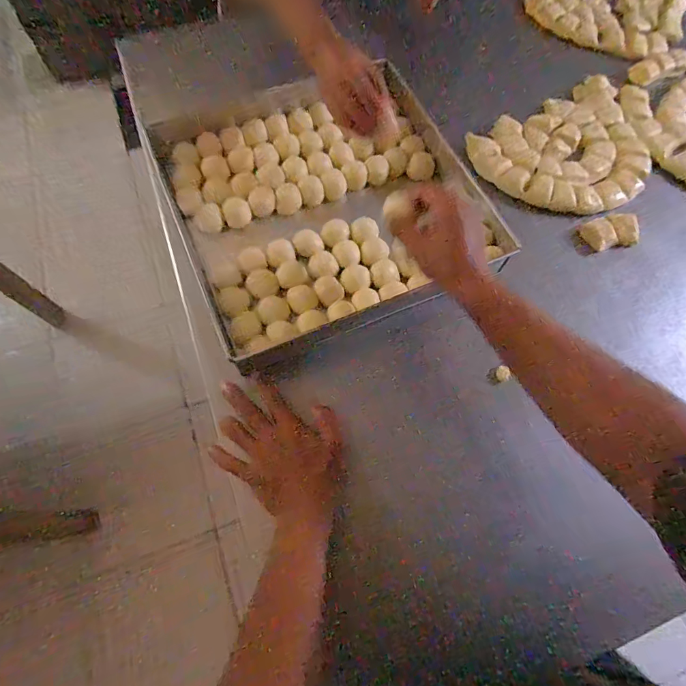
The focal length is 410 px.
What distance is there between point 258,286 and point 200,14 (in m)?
0.444

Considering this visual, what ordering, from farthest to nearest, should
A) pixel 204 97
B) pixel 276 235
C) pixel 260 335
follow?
pixel 204 97 > pixel 276 235 > pixel 260 335

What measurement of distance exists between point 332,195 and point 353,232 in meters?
0.086

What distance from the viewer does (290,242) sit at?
1.910 feet

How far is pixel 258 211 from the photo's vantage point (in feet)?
1.993

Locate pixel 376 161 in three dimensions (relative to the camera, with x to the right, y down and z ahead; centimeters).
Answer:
(5.2, -28.4, 64.0)

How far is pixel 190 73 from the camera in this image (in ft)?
2.111

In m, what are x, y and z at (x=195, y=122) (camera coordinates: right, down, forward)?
(-0.232, -0.347, 0.645)

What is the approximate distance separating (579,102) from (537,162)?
0.173 m

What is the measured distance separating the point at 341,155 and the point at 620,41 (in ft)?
1.877

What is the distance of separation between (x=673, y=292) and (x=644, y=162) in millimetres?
226

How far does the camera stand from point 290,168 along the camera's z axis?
0.634m

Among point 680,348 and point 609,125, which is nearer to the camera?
point 680,348

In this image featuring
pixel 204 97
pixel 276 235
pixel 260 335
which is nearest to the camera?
pixel 260 335

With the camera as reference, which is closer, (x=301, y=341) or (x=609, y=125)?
(x=301, y=341)

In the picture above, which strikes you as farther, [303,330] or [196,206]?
[196,206]

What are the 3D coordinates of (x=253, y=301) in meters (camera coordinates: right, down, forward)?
(-0.120, -0.055, 0.548)

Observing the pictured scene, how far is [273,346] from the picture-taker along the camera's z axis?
52.5cm

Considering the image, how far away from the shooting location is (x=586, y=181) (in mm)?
631

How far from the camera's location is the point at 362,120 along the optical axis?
0.660 m

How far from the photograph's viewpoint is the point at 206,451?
48.4cm

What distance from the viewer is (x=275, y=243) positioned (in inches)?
22.80

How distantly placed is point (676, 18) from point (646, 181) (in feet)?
1.357
